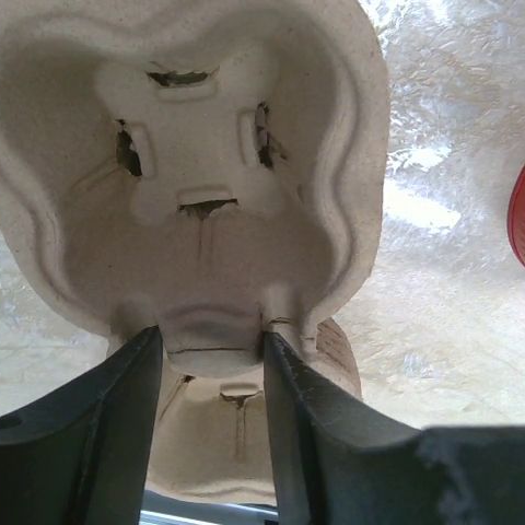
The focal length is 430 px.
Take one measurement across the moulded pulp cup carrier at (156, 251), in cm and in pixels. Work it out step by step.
Real size ≈ 10.2 cm
Edges: (12, 251), (375, 251)
Size in pixels = 375 − 12 = 363 px
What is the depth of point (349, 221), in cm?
11.4
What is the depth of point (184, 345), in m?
0.141
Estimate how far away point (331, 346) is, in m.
0.156
